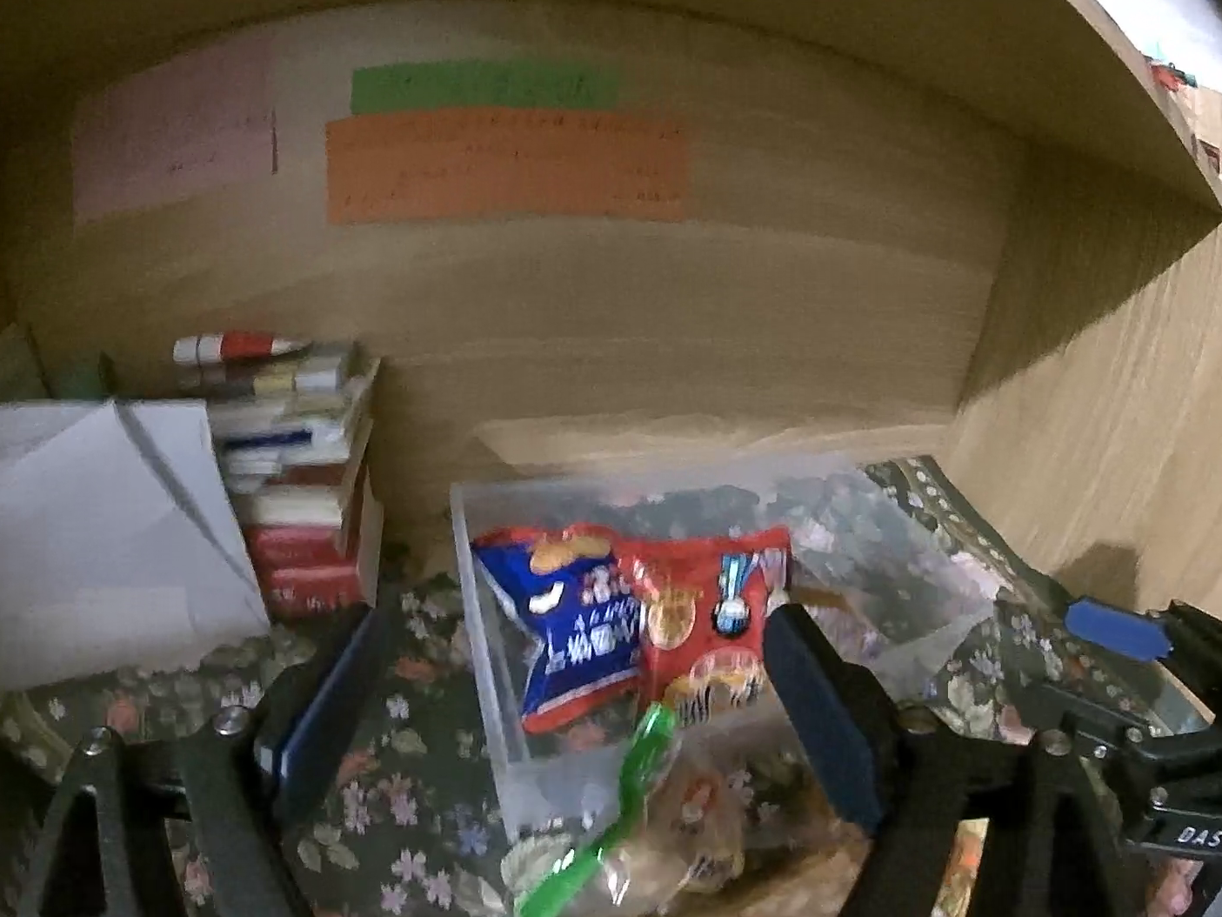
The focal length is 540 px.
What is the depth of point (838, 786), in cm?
6.5
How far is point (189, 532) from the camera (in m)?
0.199
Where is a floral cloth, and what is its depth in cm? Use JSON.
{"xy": [399, 860], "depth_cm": 17.1}
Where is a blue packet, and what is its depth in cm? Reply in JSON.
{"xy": [558, 585], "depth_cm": 24.1}
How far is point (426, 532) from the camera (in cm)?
35.8
